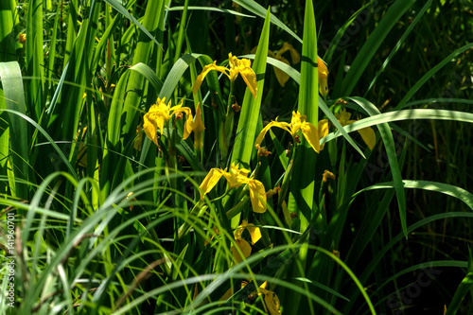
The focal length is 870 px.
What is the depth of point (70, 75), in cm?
126.8
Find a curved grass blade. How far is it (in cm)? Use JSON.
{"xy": [391, 159], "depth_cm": 115.9}
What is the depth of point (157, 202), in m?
1.261
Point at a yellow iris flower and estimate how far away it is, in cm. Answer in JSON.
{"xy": [295, 129], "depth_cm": 117.5}
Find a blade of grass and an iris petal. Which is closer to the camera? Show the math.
Blade of grass: pixel (251, 104), depth ~ 125.9 cm
Iris petal: pixel (257, 196), depth ~ 111.2 cm
Compare the depths: 111.2 < 125.9
Answer: iris petal
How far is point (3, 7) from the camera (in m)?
1.286
